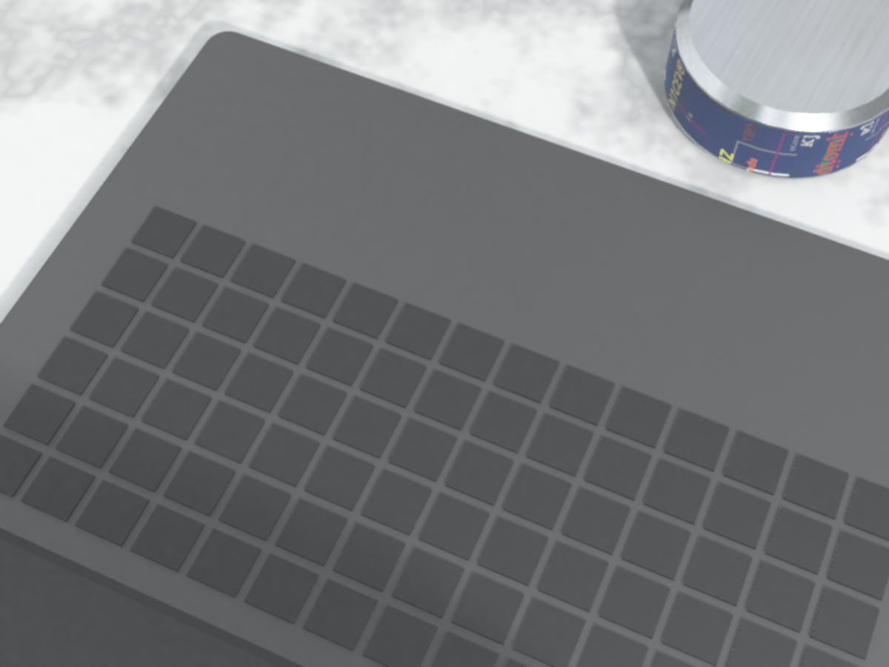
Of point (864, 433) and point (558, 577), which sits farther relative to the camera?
point (864, 433)

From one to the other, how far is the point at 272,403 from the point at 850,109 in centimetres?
21.9

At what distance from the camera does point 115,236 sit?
432 millimetres

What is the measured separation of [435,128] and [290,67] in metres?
0.06

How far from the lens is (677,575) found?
0.37 meters

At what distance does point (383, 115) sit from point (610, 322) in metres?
0.12

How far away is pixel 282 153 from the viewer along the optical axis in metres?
0.45

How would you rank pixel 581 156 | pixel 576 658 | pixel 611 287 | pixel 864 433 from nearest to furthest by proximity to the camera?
pixel 576 658 → pixel 864 433 → pixel 611 287 → pixel 581 156

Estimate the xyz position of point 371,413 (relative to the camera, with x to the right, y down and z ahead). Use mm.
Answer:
(-23, 25, 398)

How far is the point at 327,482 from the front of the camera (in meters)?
0.39

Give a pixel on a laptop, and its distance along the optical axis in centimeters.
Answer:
[433, 403], 39.9 centimeters

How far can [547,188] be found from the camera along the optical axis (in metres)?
0.44

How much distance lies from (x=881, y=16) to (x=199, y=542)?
0.30 m

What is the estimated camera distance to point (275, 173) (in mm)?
446

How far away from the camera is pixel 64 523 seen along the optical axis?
0.38 m

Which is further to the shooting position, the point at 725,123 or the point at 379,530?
the point at 725,123

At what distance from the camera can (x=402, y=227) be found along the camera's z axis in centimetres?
43.5

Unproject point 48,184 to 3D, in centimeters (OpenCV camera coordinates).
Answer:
(-14.2, -5.3, 45.8)
